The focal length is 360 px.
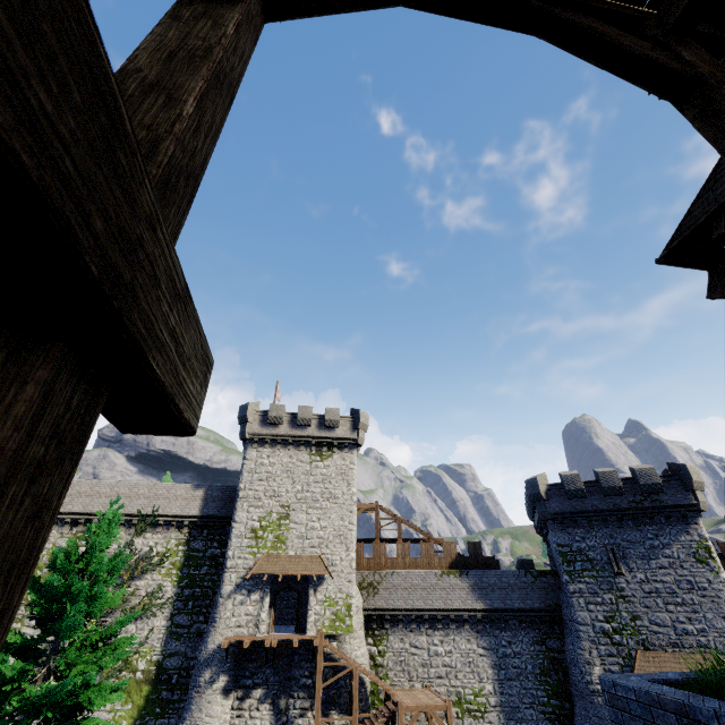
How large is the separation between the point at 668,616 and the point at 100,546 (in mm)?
33033

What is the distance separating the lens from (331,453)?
107 feet

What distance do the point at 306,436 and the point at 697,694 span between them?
29073 millimetres

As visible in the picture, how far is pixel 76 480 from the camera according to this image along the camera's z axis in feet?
99.7

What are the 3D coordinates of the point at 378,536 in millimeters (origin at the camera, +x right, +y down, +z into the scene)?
(1468, 15545, 32406)

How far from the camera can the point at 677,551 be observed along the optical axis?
2528 centimetres

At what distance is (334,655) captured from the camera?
2514 centimetres

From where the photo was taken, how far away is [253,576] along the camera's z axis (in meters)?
26.8

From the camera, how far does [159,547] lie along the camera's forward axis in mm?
29266

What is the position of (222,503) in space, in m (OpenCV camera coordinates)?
(-12.05, 12.15, 31.23)

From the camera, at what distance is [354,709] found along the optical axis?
22344 millimetres

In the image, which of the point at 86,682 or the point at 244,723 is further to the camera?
the point at 244,723

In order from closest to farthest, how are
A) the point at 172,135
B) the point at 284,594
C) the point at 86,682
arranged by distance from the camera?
the point at 172,135, the point at 86,682, the point at 284,594

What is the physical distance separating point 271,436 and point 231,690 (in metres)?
17.0

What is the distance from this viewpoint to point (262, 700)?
76.8ft

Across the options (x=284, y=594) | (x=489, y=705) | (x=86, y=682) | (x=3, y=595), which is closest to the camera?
(x=3, y=595)

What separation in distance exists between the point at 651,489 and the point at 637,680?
89.0ft

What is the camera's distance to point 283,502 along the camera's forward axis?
29.7 meters

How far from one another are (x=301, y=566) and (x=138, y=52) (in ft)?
101

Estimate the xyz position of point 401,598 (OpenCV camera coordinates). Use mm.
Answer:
(3090, 18671, 28656)

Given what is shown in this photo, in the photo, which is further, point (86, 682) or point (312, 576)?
point (312, 576)

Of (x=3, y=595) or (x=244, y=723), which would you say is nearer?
(x=3, y=595)

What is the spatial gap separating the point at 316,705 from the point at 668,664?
2198 centimetres
